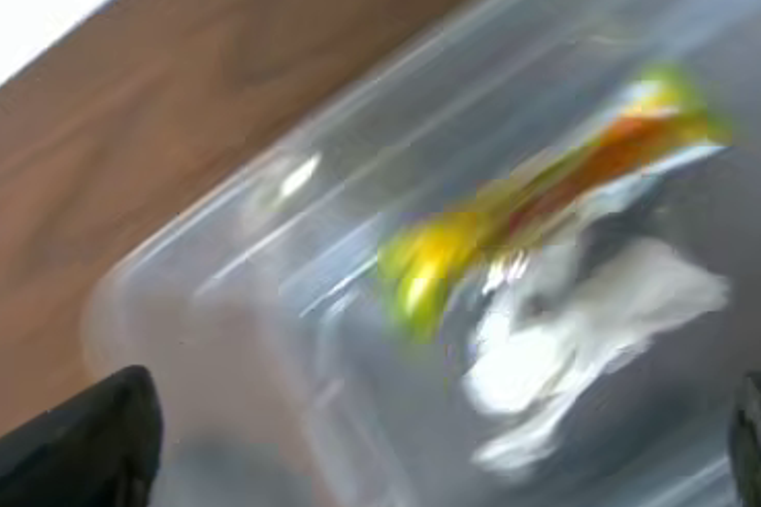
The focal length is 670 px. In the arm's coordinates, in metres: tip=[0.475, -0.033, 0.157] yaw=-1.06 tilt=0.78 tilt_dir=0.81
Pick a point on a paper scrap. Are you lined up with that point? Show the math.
Paper scrap: at (588, 334)
Spot straight below the gripper: (559, 410)
Offset right in the image: about 0.012 m
Offset up in the image: about 0.024 m
Image right, in the arm's axes = (cos(yaw), sin(yaw)) = (cos(-1.06), sin(-1.06)) = (0.489, -0.872)
Image up, in the arm's axes = (-sin(yaw), cos(yaw)) = (0.872, 0.489)
Move = offset right * image right + offset up * image up = 0.012 * (0.489, -0.872) + 0.024 * (0.872, 0.489) = (0.027, 0.001) m
New position = tip + move = (0.475, -0.033) + (0.027, 0.001) = (0.502, -0.032) m
Length of the move = sqrt(0.027^2 + 0.001^2) = 0.027 m
Lined up (within 0.02 m)? 0.027 >= 0.02, so no
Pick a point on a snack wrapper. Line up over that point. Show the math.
Snack wrapper: at (547, 209)
Spot straight below the gripper: (559, 410)
Offset right in the image: about 0.001 m
Offset up in the image: about 0.068 m
Image right, in the arm's axes = (cos(yaw), sin(yaw)) = (cos(-1.06), sin(-1.06)) = (0.489, -0.872)
Image up, in the arm's axes = (-sin(yaw), cos(yaw)) = (0.872, 0.489)
Move = offset right * image right + offset up * image up = 0.001 * (0.489, -0.872) + 0.068 * (0.872, 0.489) = (0.060, 0.032) m
New position = tip + move = (0.475, -0.033) + (0.060, 0.032) = (0.535, -0.001) m
Length of the move = sqrt(0.060^2 + 0.032^2) = 0.068 m
Lined up before the move (within 0.02 m)? 0.068 >= 0.02, so no
